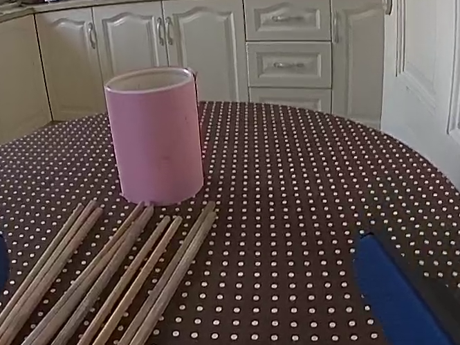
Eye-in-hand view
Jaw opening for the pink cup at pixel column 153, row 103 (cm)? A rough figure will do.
About 7 cm.
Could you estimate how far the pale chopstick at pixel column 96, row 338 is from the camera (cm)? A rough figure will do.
About 22 cm.
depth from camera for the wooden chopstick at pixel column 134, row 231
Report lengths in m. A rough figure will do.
About 0.32 m.
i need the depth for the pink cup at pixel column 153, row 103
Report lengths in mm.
About 332 mm.
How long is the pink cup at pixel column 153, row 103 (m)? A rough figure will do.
About 0.12 m.
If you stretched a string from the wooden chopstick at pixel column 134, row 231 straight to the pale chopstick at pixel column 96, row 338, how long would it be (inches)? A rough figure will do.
About 4 in.
